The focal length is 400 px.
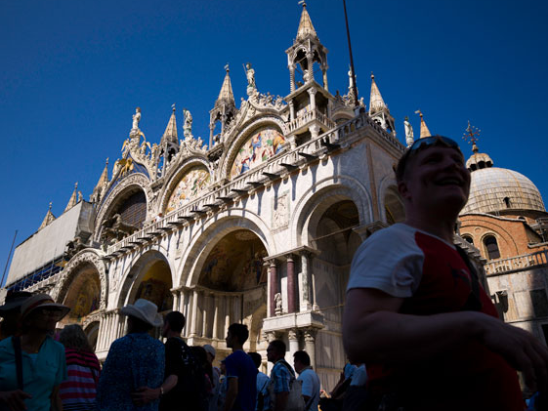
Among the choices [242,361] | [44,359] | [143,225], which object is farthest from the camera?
[143,225]

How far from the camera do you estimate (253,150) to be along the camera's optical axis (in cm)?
1725

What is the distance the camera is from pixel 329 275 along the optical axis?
40.5ft

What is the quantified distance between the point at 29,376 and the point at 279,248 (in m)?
9.54

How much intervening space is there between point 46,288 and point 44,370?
25.6m

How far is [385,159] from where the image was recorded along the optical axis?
11.5m

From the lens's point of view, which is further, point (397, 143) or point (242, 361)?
point (397, 143)

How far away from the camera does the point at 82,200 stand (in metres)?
28.8

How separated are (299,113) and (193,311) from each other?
8.19m

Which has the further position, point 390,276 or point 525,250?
point 525,250

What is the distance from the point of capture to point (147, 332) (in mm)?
3256

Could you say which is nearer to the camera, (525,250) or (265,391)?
(265,391)

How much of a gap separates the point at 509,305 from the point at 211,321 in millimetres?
12165

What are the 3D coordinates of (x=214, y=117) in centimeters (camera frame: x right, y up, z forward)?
(-315, 462, 2129)

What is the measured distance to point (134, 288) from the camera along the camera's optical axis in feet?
56.8

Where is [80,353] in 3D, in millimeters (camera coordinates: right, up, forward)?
(-1737, -1333, 3503)

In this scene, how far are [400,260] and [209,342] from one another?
14.2 m

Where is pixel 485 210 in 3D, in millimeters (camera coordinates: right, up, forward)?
(15515, -377, 30536)

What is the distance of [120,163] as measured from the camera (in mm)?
26333

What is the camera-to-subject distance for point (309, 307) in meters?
10.7

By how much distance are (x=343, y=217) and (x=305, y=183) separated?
7.60 ft

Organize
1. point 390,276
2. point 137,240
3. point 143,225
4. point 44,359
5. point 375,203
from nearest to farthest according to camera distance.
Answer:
point 390,276
point 44,359
point 375,203
point 137,240
point 143,225

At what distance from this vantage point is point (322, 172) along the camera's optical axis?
11.7m
